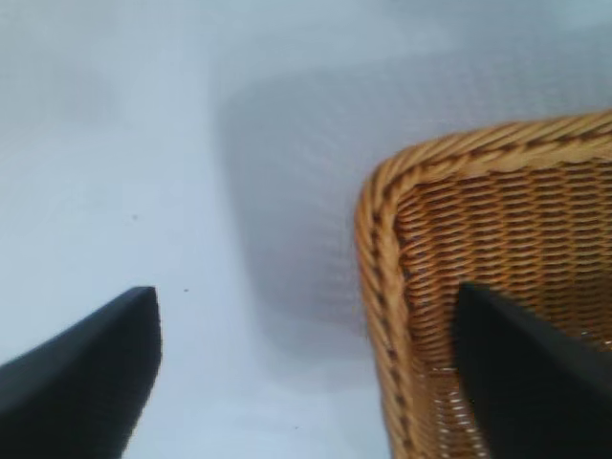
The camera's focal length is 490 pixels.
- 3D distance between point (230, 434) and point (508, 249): 20.4 cm
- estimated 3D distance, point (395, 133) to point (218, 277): 13.5 cm
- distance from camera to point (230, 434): 31.1 cm
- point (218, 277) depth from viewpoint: 29.4 cm
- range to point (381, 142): 29.0 cm
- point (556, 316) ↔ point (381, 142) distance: 15.0 cm
